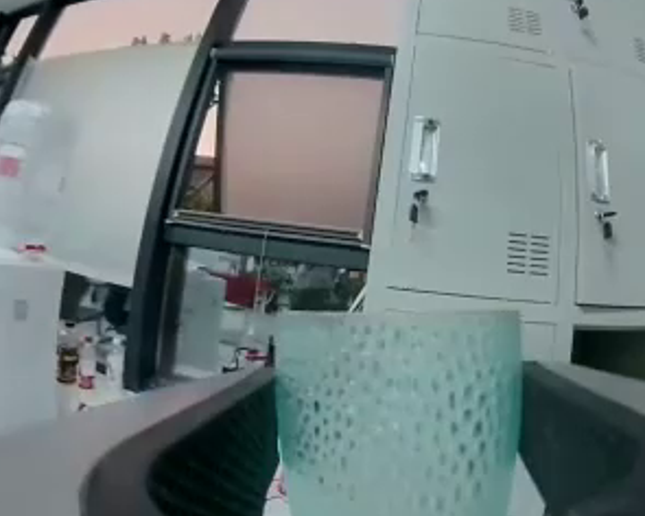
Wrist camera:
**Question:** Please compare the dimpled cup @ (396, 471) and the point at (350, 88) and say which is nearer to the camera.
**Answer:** Closer: the dimpled cup @ (396, 471)

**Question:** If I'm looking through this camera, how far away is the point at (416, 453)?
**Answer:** About 7.5 cm from the camera.

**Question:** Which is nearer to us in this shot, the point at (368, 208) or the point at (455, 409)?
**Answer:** The point at (455, 409) is nearer the lens.

